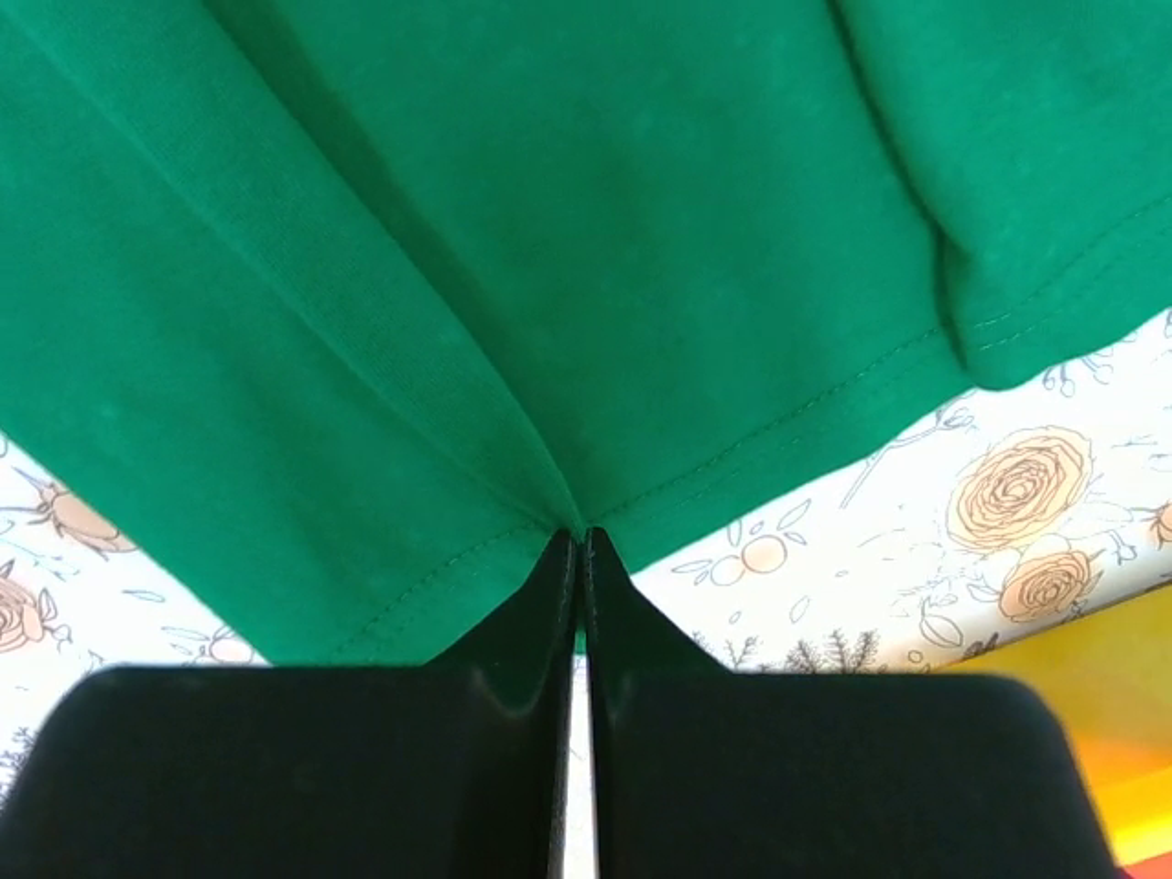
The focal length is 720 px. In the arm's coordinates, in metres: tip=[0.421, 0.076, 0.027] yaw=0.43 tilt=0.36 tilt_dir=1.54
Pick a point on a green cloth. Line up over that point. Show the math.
Green cloth: at (458, 275)
Where the gripper would land: (572, 509)
Offset right in the image: about -0.020 m
Offset up in the image: about 0.053 m
Image right, in the arm's axes = (cos(yaw), sin(yaw)) = (cos(0.43), sin(0.43)) = (0.909, 0.417)
Image up, in the arm's axes = (-sin(yaw), cos(yaw)) = (-0.417, 0.909)
Move = offset right * image right + offset up * image up = -0.020 * (0.909, 0.417) + 0.053 * (-0.417, 0.909) = (-0.040, 0.040) m
Goal = tip + move = (0.421, 0.076) + (-0.040, 0.040) = (0.381, 0.116) m
Distance to move = sqrt((-0.040)^2 + 0.040^2) = 0.057 m
Already lined up (within 0.02 m)? 0.057 >= 0.02, so no
